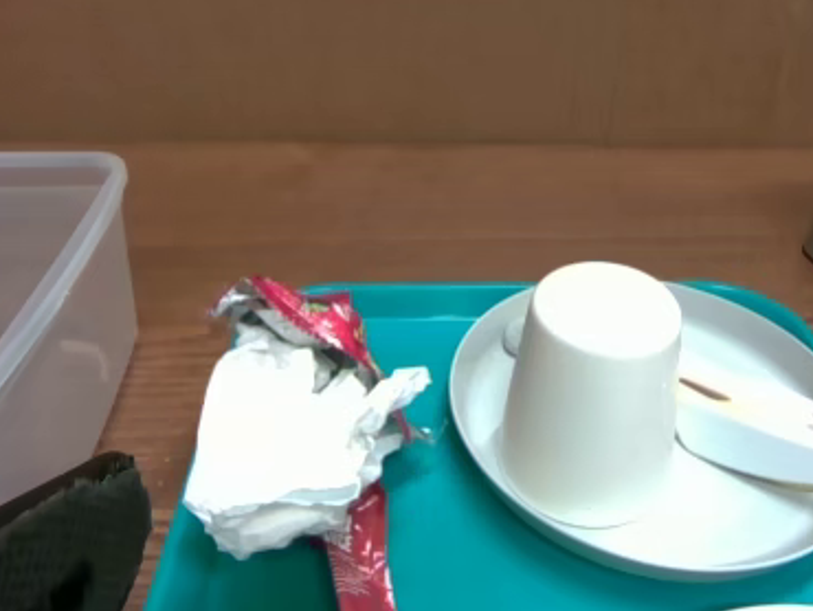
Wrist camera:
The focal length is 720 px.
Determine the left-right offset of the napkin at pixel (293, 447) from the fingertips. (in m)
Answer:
The lateral move that lines the hand up with the napkin at pixel (293, 447) is 0.066 metres left.
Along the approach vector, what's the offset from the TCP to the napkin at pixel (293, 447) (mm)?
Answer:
Moving straight along its axis, the tool tip reaches the level of the napkin at pixel (293, 447) after 117 millimetres.
